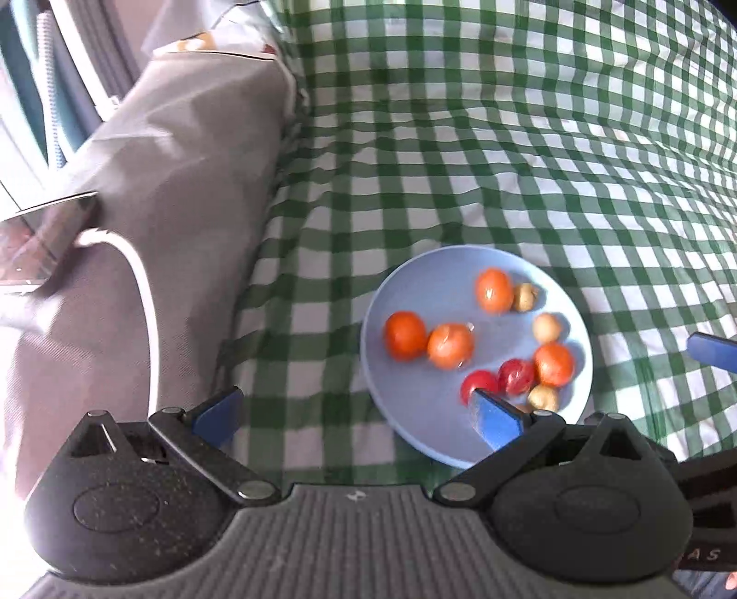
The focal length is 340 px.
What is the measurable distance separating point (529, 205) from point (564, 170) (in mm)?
119

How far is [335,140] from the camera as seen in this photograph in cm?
44.4

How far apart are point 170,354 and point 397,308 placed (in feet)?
0.591

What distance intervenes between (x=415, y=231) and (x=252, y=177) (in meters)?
0.175

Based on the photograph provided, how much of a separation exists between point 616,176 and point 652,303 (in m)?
0.231

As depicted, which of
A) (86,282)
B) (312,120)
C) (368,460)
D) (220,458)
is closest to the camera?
(220,458)

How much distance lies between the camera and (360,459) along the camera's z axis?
23.1cm

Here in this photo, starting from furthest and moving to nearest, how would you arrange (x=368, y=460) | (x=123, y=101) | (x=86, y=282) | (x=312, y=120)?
(x=312, y=120), (x=123, y=101), (x=368, y=460), (x=86, y=282)

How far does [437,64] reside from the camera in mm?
443

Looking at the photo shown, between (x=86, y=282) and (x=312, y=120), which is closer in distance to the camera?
(x=86, y=282)

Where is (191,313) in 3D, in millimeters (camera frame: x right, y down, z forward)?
(-108, 5, 202)

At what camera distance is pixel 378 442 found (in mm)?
236

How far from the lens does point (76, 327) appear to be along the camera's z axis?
0.462 ft

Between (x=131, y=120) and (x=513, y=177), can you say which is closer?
(x=131, y=120)

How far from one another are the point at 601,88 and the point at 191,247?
0.697 m

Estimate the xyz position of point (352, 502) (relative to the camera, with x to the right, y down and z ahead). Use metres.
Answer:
(-0.001, 0.037, 0.057)

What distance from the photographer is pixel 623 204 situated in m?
0.360

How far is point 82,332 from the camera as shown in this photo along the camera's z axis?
14.3 cm

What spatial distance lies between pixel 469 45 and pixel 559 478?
596 mm

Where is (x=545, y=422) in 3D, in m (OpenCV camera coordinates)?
(0.055, 0.034, 0.086)

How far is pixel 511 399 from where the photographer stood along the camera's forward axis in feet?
0.777

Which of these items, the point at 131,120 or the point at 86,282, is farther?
the point at 131,120

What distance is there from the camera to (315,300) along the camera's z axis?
309 mm
